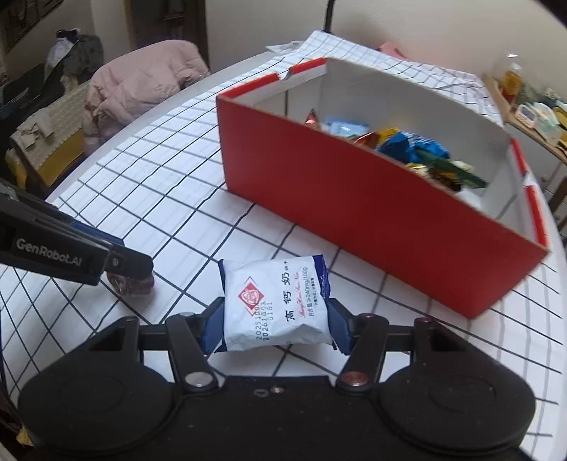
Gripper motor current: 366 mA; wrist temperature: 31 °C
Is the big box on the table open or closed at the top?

Open at the top

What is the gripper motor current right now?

366 mA

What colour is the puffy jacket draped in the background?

Pale pink

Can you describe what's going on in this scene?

A black gripper is reaching over a table with a white grid-patterned cover, with a small white packet between its jaws. Behind the packet is a large red box with a white interior holding assorted colourful wrapped items. In the background there are chairs with clothing on them and a side table with more items.

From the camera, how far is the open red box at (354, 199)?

Depth: 183 mm.

